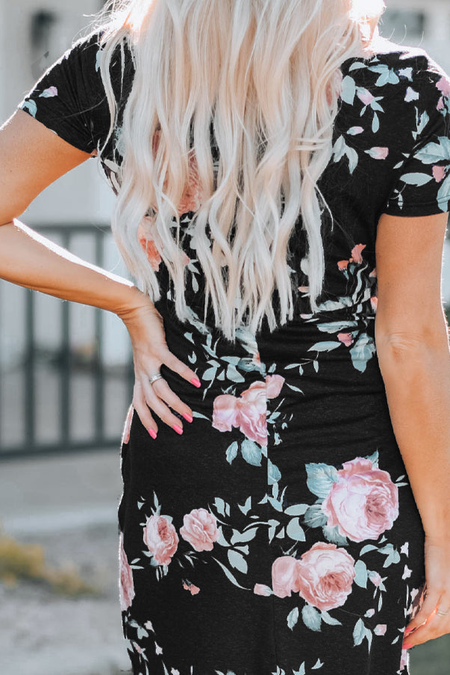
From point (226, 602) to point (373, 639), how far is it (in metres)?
0.20

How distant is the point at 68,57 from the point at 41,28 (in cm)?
713

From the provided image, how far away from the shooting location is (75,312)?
8992 millimetres

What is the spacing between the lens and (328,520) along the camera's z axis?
161cm

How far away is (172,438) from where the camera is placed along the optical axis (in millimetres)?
1668

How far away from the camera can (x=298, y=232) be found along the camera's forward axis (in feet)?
5.11

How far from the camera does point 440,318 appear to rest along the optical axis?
159 centimetres

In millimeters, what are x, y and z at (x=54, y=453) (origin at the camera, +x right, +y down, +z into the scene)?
(-771, 523, 5552)

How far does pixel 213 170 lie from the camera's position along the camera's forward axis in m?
1.55

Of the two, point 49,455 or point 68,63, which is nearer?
point 68,63

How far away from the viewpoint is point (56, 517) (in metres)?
4.92

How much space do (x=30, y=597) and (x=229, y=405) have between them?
2658 millimetres

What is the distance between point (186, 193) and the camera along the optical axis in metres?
1.59

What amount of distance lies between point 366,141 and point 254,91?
0.15 meters

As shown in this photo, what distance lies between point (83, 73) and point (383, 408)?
601mm

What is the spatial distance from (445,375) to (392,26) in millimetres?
7746

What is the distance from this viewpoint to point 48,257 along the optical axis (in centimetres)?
177

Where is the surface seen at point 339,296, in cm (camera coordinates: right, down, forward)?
(15, -5, 160)

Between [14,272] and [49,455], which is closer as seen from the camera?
[14,272]

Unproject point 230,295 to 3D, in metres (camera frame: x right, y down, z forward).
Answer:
(0.01, -0.05, 1.58)

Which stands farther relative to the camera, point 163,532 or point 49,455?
point 49,455
